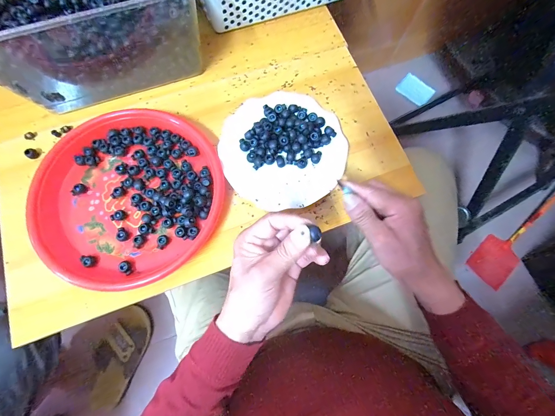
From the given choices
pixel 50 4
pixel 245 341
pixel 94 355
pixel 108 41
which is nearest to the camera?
pixel 245 341

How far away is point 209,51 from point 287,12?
0.522 ft

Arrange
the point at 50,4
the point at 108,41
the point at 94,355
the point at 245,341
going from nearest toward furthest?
the point at 245,341 → the point at 108,41 → the point at 50,4 → the point at 94,355

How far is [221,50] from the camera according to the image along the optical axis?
1.493ft

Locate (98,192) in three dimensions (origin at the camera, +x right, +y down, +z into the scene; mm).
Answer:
(-260, -23, 372)

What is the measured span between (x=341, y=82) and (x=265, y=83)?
0.130 metres

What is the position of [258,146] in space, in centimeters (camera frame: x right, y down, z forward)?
(-2.9, -9.2, 38.1)

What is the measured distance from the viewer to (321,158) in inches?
15.48

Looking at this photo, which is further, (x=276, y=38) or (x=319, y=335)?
(x=276, y=38)

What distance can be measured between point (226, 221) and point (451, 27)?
1.000m

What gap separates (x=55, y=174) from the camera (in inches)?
14.07

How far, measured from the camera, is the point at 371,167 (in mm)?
395

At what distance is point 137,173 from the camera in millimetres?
373

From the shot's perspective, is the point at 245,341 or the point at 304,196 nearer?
the point at 245,341

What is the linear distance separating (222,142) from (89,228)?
0.222m

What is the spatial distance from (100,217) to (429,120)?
1.188 metres

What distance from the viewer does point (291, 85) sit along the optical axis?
43.3 centimetres

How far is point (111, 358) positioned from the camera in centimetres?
70.8

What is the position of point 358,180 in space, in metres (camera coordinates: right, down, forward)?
(0.125, -0.042, 0.396)

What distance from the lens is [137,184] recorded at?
0.365 m

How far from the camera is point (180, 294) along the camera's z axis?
448mm

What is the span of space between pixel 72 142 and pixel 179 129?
15.1 centimetres

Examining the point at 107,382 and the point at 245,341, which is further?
the point at 107,382
